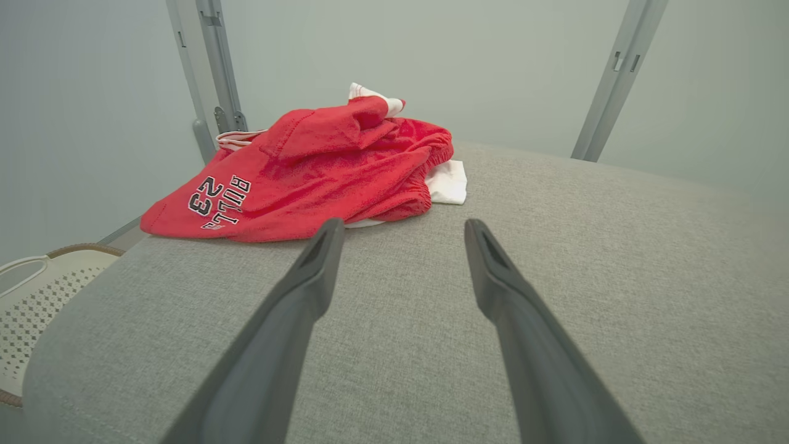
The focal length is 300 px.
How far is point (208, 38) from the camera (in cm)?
70.2
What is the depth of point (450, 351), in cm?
18.3
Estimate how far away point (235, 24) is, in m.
0.69
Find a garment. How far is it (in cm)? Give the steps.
Pixel: (341, 161)
Opposite edges: (283, 115), (306, 237)
Size in the image = √((306 − 283)² + (237 − 115)²) = 124 px
Physical size ≈ 10.0 cm
Distance from the camera = focal length × physical size ÷ size in the image = 300 × 10.0 ÷ 124 = 24.2 cm
